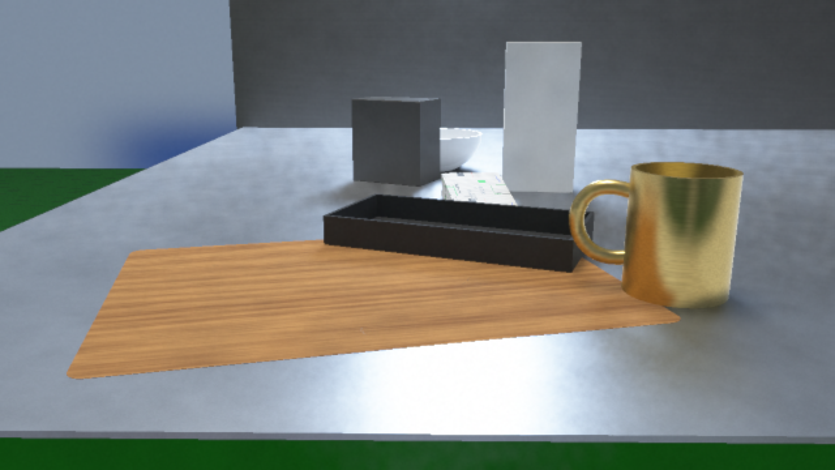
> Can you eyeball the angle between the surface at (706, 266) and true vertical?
0 degrees
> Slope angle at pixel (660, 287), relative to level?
90 degrees
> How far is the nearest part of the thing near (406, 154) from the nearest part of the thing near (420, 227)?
166mm
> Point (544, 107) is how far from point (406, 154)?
163mm
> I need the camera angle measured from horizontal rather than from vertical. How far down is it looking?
15 degrees
